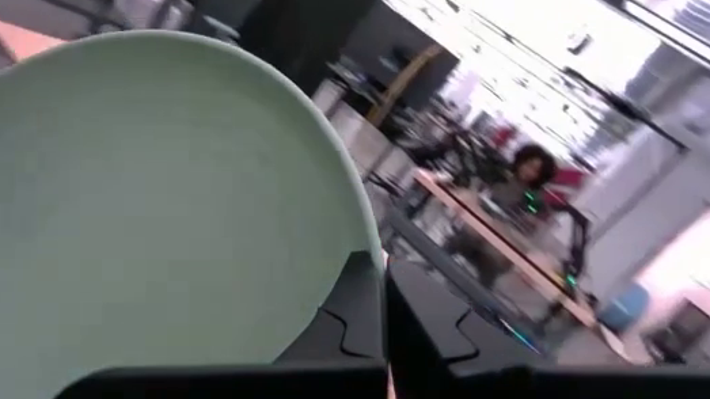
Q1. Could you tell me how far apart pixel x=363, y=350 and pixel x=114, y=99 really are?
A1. roughly 0.130 meters

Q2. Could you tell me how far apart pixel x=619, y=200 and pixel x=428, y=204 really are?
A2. roughly 2.281 meters

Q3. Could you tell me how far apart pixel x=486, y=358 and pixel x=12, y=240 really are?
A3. roughly 0.157 meters

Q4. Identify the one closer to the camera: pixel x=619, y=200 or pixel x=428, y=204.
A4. Should be pixel x=428, y=204.

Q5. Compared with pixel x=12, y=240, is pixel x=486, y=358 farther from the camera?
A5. no

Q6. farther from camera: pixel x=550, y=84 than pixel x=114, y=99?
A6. yes

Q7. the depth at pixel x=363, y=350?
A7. Its depth is about 0.062 meters.

